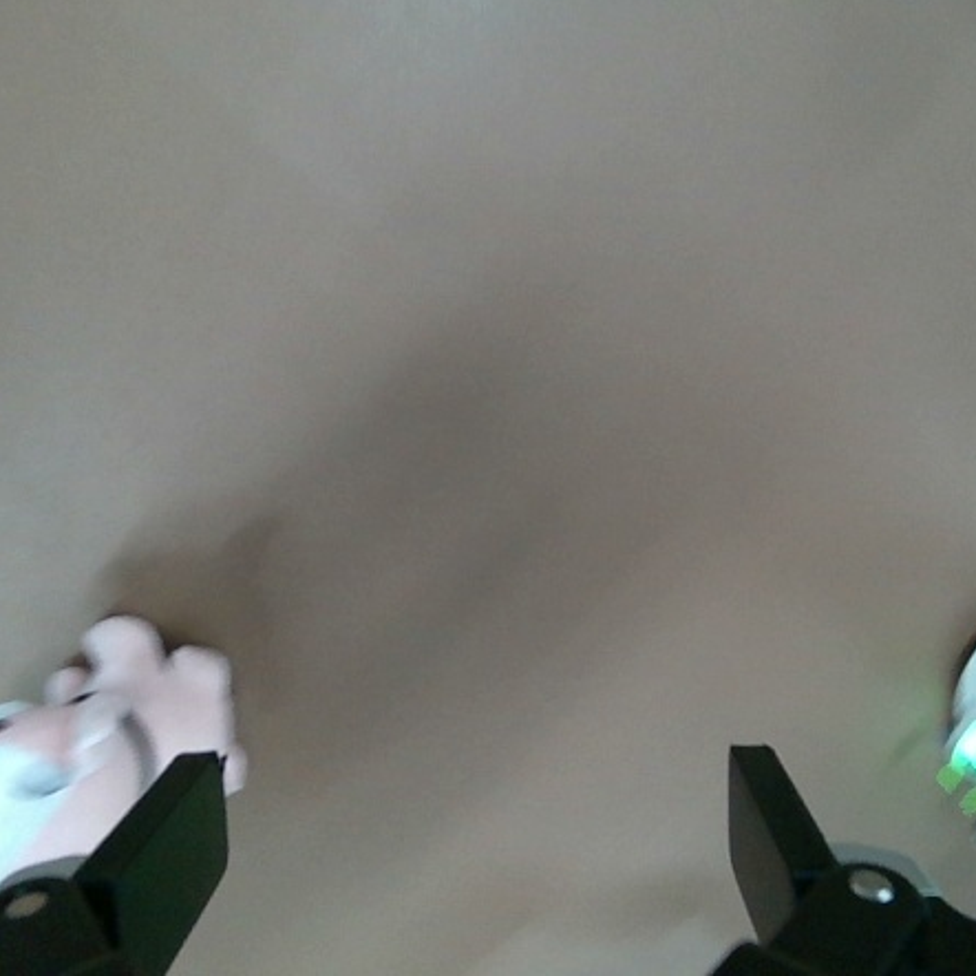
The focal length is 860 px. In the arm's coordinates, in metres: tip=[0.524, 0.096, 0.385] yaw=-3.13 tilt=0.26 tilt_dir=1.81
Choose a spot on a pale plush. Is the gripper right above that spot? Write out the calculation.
Pale plush: pixel (20, 787)
Spot straight below the gripper: (469, 316)
Gap right in the image ≈ -0.240 m
Gap up in the image ≈ -0.205 m
Image right, in the arm's axes = (cos(yaw), sin(yaw)) = (cos(-3.13), sin(-3.13)) = (-1.000, -0.012)
Image up, in the arm's axes = (-sin(yaw), cos(yaw)) = (0.012, -1.000)
Move = gap right × image right + gap up × image up = -0.240 × (-1.000, -0.012) + (-0.205) × (0.012, -1.000) = (0.238, 0.208) m
New position = tip + move = (0.524, 0.096) + (0.238, 0.208) = (0.762, 0.304) m
Length of the move = √(0.238² + 0.208²) = 0.316 m
Lined up (within 0.02 m)? 0.316 ≥ 0.02, so no
